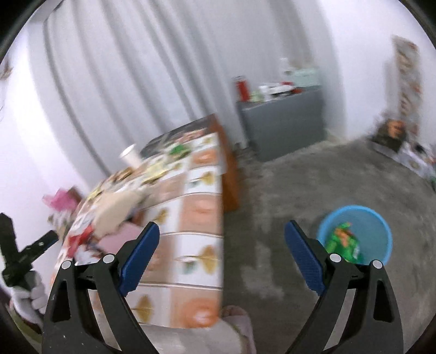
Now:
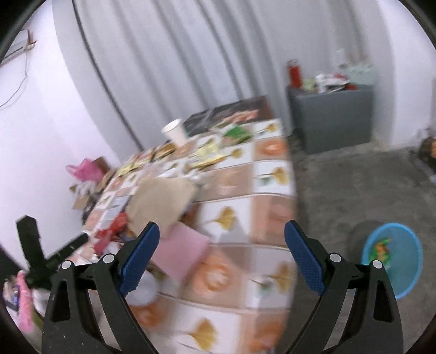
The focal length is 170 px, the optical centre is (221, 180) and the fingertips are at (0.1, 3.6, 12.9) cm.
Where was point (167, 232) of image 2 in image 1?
[115, 230]
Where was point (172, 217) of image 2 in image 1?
[120, 220]
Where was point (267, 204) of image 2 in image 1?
[194, 201]
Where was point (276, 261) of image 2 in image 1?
[200, 244]
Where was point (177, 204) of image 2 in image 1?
[124, 210]
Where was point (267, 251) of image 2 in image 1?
[192, 237]
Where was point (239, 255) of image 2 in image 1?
[168, 241]
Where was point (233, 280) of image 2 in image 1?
[165, 261]
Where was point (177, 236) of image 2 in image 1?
[123, 233]
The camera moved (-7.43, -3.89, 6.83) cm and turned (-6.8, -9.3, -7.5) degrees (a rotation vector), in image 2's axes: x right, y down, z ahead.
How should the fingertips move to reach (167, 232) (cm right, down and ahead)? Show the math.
In image 1: (115, 230)
Lens distortion: too large to triangulate
Estimated depth: about 23.5 cm
Right of the camera: about -8.0 cm
Down from the camera: about 7.8 cm
Offset = (right, down, depth) - fingertips = (-8.0, 7.8, 23.5) - (0.1, 3.6, 12.9) = (-8.1, 4.2, 10.6) cm
Would the fingertips close on that exact spot? no
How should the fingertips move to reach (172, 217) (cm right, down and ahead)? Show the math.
In image 1: (120, 220)
Lens distortion: too large to triangulate
Estimated depth: about 24.7 cm
Right of the camera: about -7.4 cm
Down from the camera: about 5.7 cm
Offset = (right, down, depth) - fingertips = (-7.4, 5.7, 24.7) - (0.1, 3.6, 12.9) = (-7.5, 2.1, 11.8) cm
Would the fingertips close on that exact spot? no
